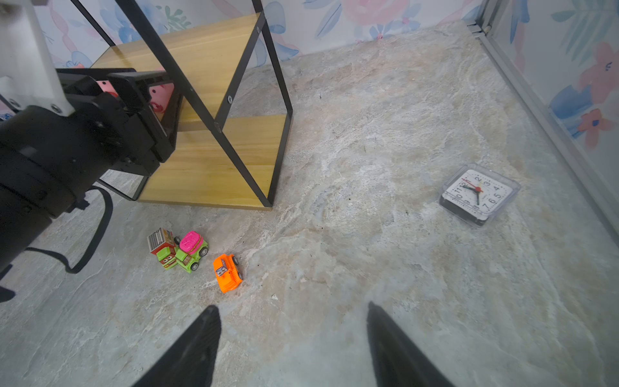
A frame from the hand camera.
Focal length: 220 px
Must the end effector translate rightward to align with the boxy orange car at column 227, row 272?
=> No.
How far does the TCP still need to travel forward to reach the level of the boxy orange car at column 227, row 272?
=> Approx. 155 millimeters.
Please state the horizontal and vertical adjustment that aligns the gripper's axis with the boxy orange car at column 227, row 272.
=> Left 84 millimeters and down 133 millimeters.
